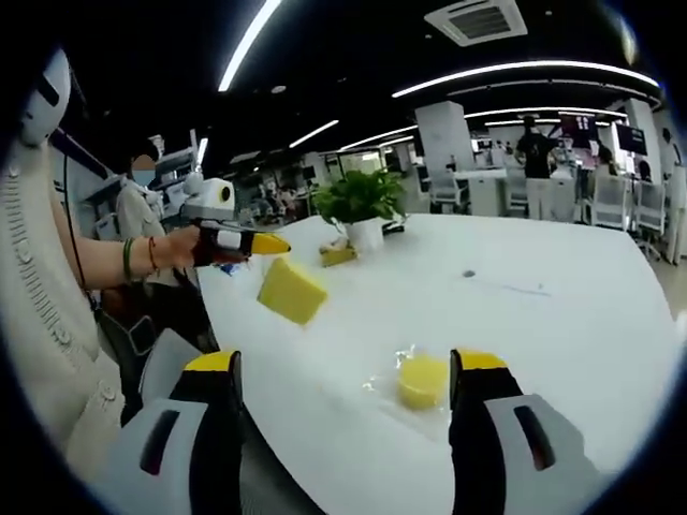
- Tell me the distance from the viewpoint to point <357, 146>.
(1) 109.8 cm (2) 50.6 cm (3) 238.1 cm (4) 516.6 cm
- 4
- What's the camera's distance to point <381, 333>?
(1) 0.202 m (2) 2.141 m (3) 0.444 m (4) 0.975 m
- 3
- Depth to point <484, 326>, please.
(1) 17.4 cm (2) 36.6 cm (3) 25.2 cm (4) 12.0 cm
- 2
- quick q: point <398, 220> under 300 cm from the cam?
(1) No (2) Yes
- 2
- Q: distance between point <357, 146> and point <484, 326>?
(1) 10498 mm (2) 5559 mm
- 2
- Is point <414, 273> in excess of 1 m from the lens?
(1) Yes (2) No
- 2
